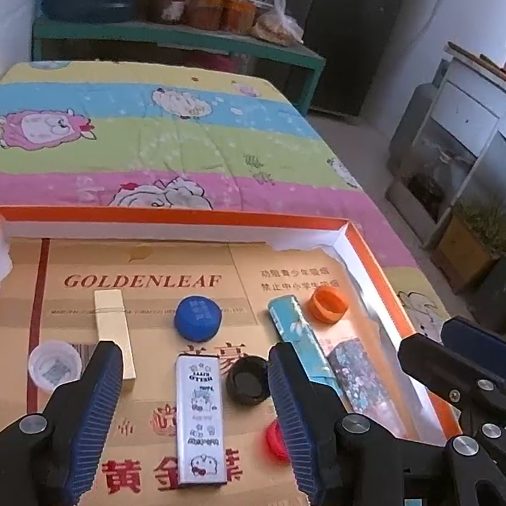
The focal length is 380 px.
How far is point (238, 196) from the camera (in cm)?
37.6
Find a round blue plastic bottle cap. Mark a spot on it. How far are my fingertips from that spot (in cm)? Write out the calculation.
Where the fingertips would meet: at (197, 352), depth ≈ 13.1 cm
Round blue plastic bottle cap: at (199, 315), depth ≈ 23.9 cm
Ahead = object depth - fingertip depth = 23.9 - 13.1 = 10.8 cm
Right of the fingertips ≈ 0.1 cm
Down from the fingertips ≈ 0.4 cm
Straight-line distance = sqrt(ahead^2 + right^2 + down^2) = sqrt(10.8^2 + 0.1^2 + 0.4^2) = 10.8 cm
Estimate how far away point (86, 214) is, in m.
0.272
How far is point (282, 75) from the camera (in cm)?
202.7
